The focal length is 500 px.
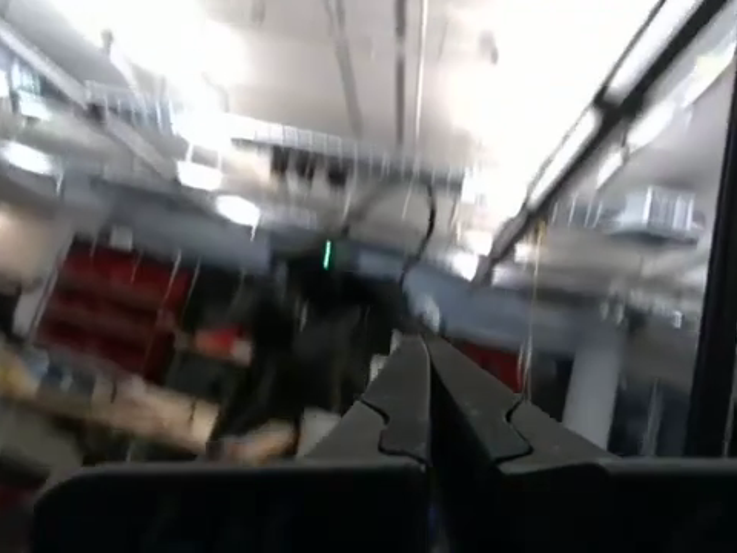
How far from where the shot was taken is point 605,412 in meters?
4.892

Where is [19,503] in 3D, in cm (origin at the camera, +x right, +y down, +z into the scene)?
(-178.0, 115.5, 254.0)

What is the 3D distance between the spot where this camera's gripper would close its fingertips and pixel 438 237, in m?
4.755

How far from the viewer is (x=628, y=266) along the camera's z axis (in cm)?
408.3

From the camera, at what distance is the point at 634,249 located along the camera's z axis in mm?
3792

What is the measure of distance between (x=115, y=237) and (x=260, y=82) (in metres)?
2.624

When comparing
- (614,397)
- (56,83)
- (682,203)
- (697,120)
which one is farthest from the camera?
(614,397)

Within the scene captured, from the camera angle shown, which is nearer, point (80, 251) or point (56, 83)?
point (56, 83)

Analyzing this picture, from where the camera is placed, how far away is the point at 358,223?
4.932 meters

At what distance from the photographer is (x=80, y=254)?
5.203 metres

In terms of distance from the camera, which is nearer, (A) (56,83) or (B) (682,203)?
(B) (682,203)

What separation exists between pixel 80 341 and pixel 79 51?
2.655 meters

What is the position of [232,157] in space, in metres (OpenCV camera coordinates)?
(-1.264, -1.107, 4.666)

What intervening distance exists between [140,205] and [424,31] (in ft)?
12.712

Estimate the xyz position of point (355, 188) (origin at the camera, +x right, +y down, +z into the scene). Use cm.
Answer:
(-11.6, -79.4, 449.8)

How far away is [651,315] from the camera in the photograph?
15.490 feet

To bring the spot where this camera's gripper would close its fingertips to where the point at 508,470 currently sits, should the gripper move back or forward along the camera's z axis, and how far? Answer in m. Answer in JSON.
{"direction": "back", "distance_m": 0.053}

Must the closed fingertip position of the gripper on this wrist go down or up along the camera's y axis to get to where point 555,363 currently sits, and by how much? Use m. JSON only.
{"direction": "down", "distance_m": 0.874}

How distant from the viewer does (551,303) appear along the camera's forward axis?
5259 mm

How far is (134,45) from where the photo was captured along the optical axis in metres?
3.788

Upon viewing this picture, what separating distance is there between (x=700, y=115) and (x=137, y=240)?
5.057 meters

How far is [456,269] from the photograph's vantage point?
5201mm

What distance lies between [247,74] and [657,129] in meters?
2.843

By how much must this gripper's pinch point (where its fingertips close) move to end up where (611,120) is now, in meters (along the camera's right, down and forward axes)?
(0.895, -0.601, 1.716)

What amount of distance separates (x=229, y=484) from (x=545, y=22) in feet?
9.714

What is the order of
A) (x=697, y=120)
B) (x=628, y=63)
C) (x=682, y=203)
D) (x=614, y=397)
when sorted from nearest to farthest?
1. (x=628, y=63)
2. (x=697, y=120)
3. (x=682, y=203)
4. (x=614, y=397)
